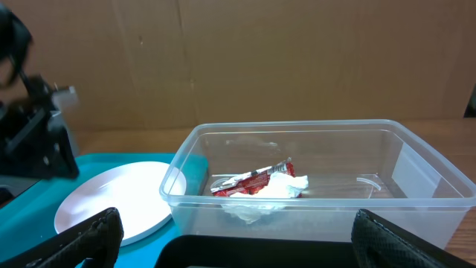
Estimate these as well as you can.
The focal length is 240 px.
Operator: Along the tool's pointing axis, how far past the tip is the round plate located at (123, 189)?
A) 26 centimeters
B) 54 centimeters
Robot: A) 26 centimeters
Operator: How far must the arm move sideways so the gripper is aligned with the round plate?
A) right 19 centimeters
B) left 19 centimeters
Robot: B) left 19 centimeters
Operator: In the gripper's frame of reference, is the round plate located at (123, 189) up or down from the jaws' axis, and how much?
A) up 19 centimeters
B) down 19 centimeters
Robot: B) down 19 centimeters
